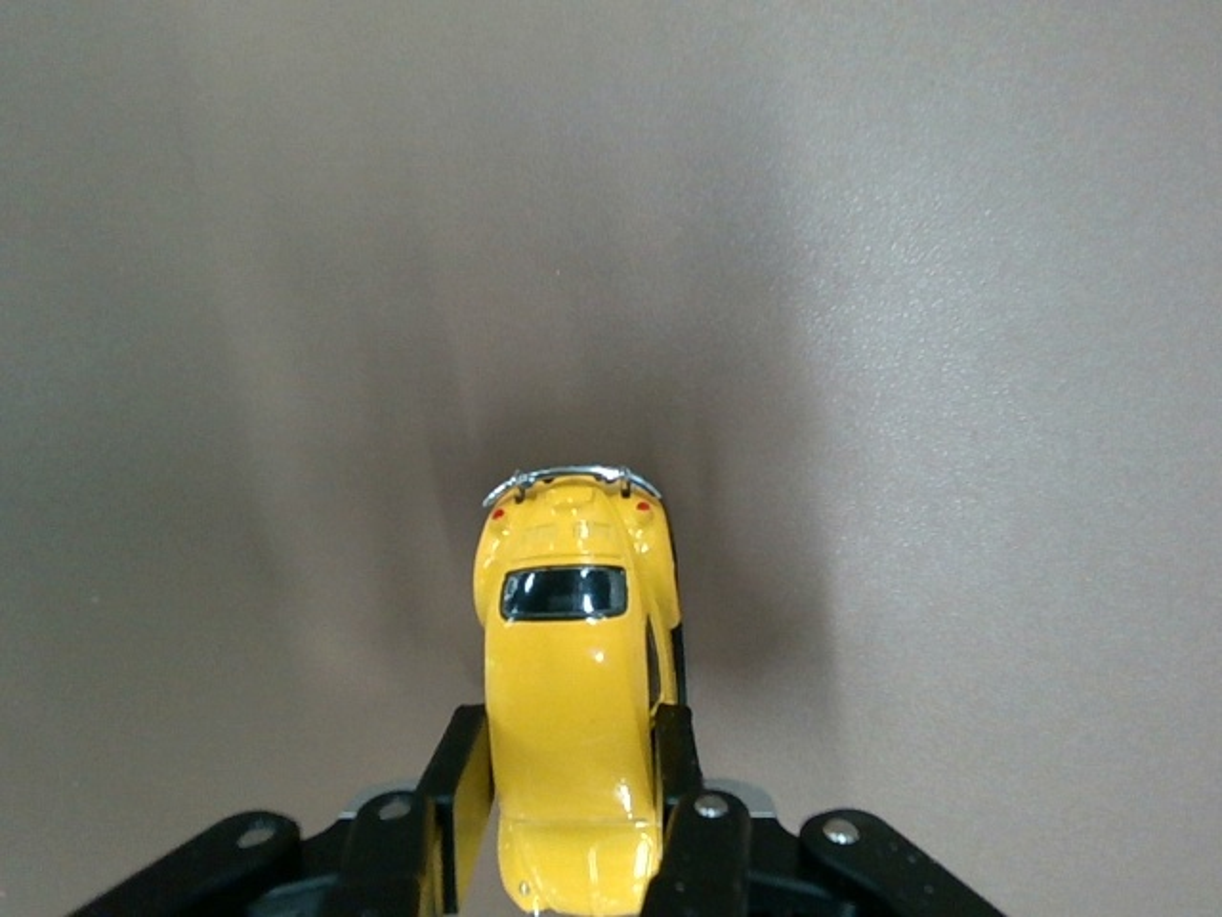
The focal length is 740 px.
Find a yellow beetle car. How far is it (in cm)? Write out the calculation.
Pixel: (575, 558)
Edges: (486, 700), (681, 682)
Size in pixels = sqrt((681 - 486)^2 + (700 - 682)^2) = 196 px
Physical size: about 4.3 cm
Depth = focal length * physical size / size in pixels = 740 * 4.3 / 196 = 16.2 cm
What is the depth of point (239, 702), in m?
0.199
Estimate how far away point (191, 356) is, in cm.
18.4
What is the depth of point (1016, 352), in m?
0.155
